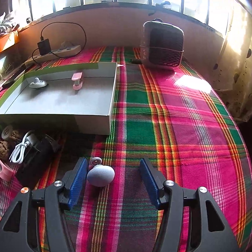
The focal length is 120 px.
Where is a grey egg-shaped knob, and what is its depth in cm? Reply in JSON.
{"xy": [100, 175], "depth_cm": 9.9}
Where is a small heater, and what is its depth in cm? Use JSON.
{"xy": [162, 48], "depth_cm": 21.3}
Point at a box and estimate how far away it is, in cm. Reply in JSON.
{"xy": [51, 120], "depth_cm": 13.2}
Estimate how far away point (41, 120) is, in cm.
13.4
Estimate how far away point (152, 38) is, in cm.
20.0
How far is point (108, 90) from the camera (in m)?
0.202
